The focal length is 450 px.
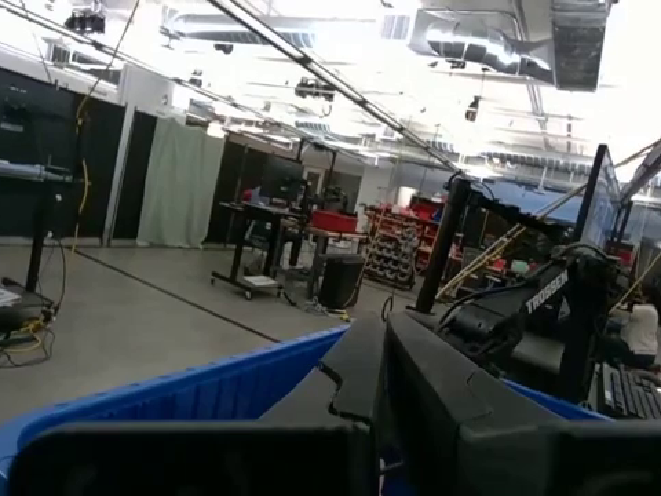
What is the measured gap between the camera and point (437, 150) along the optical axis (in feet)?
19.624

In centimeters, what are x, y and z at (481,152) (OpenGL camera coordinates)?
(196.4, 124.5, -575.1)

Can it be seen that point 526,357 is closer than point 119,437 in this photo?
No

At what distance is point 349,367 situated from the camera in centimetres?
7.4

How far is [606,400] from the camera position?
102.1cm

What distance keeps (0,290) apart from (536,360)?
393.1 centimetres

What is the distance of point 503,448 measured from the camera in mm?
46

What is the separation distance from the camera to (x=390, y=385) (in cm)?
9.1

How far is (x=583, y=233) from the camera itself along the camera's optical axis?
108.7 centimetres

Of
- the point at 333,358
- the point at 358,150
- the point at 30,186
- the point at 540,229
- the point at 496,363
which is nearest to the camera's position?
the point at 333,358

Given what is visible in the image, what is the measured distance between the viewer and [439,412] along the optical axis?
0.064 meters

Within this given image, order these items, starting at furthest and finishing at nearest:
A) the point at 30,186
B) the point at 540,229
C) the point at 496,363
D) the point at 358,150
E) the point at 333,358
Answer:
the point at 358,150
the point at 30,186
the point at 540,229
the point at 496,363
the point at 333,358

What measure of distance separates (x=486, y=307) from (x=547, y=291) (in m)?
0.094

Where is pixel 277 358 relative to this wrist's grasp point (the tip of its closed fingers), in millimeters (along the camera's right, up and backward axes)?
(-84, -128, -489)

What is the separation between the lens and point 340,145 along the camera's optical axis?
6.413 m

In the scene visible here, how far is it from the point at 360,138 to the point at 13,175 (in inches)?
170.94

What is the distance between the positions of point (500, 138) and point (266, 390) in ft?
18.968

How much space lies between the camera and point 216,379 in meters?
0.497

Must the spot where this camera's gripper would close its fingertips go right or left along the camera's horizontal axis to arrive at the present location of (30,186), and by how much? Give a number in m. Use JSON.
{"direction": "left", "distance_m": 2.069}

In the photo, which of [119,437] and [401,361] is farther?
[401,361]

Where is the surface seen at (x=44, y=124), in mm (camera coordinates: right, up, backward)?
(-2075, 896, -3286)

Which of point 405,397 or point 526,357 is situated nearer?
point 405,397

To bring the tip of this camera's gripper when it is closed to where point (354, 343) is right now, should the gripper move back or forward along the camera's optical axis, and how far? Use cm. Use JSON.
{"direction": "back", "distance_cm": 2.5}

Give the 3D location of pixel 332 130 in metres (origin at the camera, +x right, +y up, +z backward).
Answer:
(0.033, 1.679, -6.388)

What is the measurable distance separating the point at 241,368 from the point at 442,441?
1.641 ft

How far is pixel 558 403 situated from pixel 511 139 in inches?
220.50

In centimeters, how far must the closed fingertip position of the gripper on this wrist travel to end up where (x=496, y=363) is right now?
49.7
